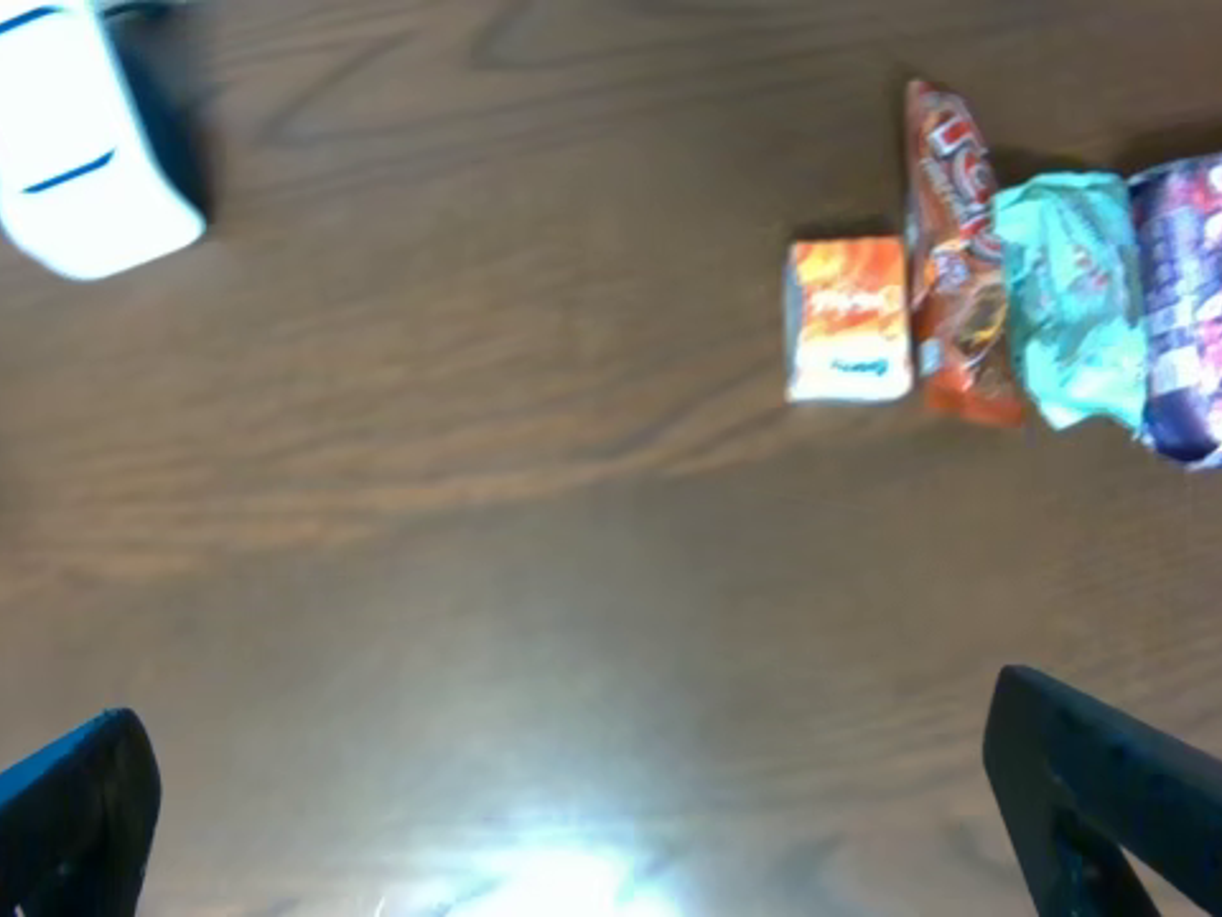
(1) With the origin at the white barcode scanner and x increasing to the right in the image, is the green packet @ [1065, 227]'s x coordinate positive or negative?
Solution: Positive
(2) Which way in the image would the green packet @ [1065, 227] need to slide to cover the white barcode scanner, left or right?
Solution: Left
